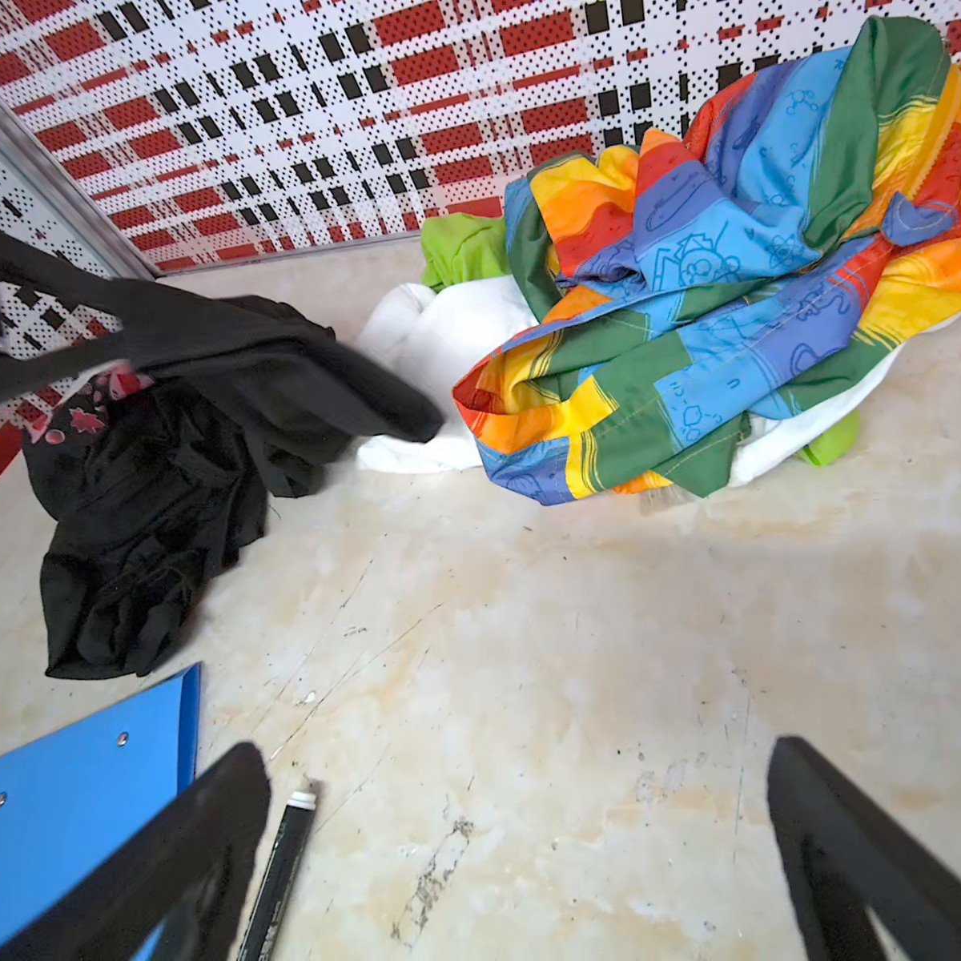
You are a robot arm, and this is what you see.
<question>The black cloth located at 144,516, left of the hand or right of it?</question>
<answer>Left.</answer>
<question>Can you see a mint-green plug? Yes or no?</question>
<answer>No.</answer>
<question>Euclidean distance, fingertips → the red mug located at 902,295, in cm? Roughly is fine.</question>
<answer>I can't spot any red mug.</answer>
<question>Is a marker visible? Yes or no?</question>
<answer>Yes.</answer>
